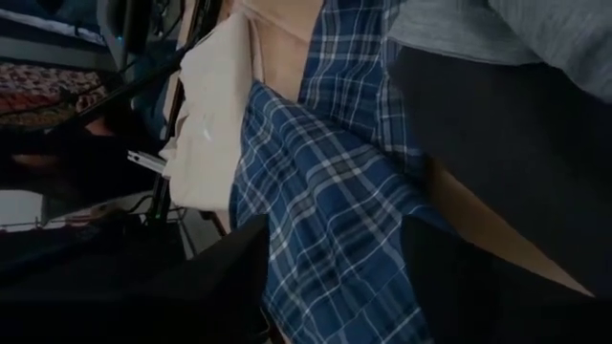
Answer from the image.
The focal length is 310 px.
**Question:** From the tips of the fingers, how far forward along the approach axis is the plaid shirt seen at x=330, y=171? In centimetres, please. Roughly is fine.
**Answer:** 15

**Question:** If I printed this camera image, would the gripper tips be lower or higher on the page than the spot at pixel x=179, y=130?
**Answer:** lower

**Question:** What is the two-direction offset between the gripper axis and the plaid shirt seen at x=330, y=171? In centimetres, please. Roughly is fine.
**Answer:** right: 1 and down: 3

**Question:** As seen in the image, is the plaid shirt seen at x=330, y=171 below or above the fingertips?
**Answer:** above

